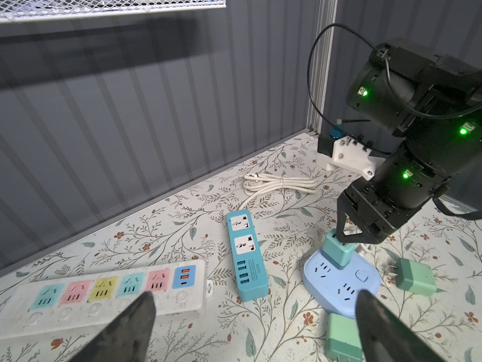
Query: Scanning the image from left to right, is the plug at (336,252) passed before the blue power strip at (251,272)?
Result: no
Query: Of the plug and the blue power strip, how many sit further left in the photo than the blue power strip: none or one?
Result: none
